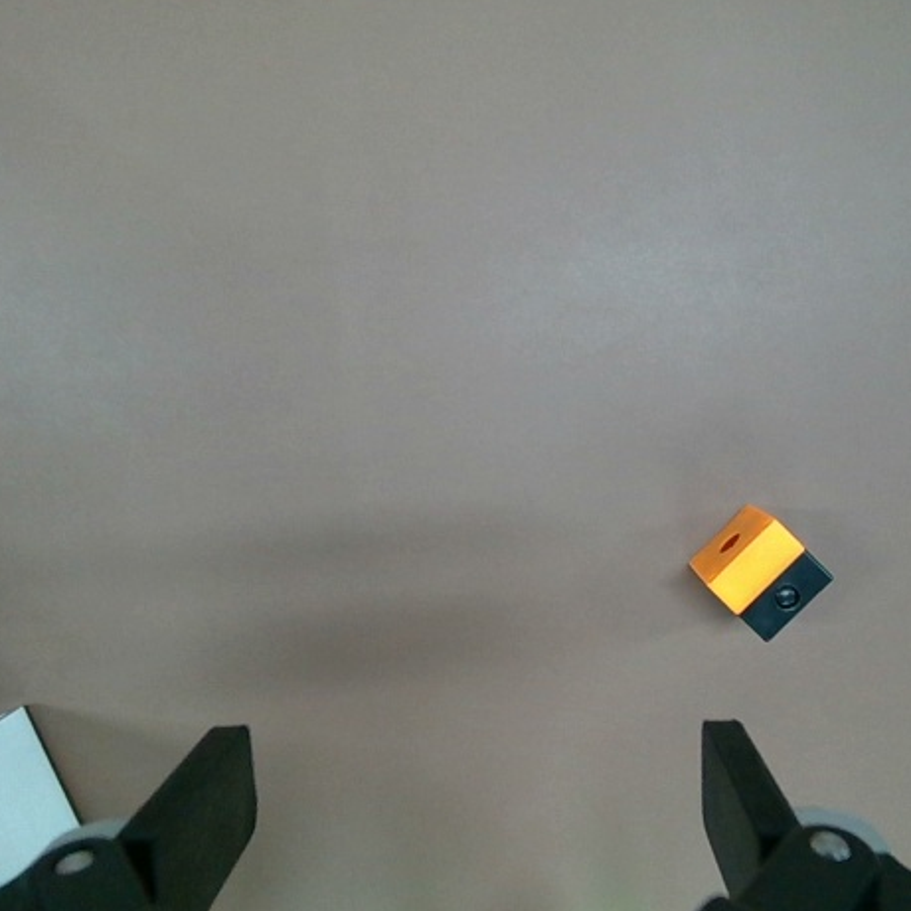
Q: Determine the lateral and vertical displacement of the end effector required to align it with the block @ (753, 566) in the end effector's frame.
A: 18.2 cm to the right and 6.9 cm down.
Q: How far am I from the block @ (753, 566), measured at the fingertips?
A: About 44.3 cm.
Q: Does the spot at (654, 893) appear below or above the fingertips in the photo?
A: Below.
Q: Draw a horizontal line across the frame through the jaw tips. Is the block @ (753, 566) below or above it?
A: Above.
